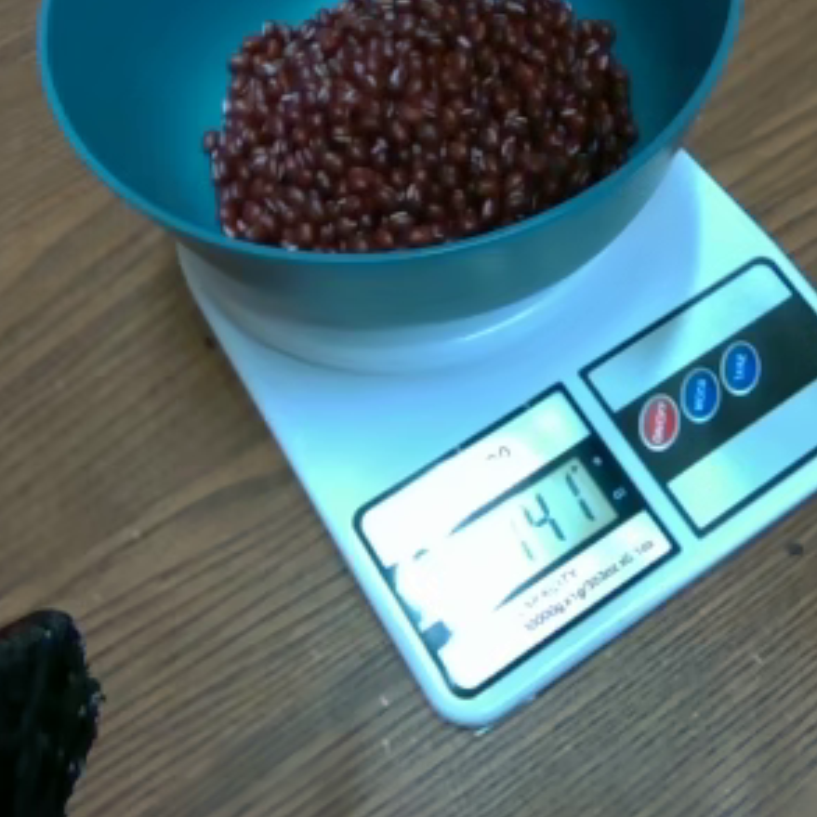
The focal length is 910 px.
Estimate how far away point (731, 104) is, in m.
0.325
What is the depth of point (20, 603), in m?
0.251
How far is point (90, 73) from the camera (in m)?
0.221
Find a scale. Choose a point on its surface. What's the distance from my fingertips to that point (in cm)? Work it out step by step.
Where the fingertips would meet: pixel (526, 666), depth ≈ 9.5 cm
Scale: pixel (628, 414), depth ≈ 25.0 cm
Forward = object depth - fingertip depth = 25.0 - 9.5 = 15.5 cm
Right of the fingertips ≈ 2.6 cm
Down from the fingertips ≈ -1.5 cm
Straight-line distance = √(forward² + right² + down²) = √(15.5² + 2.6² + (-1.5)²) = 15.8 cm
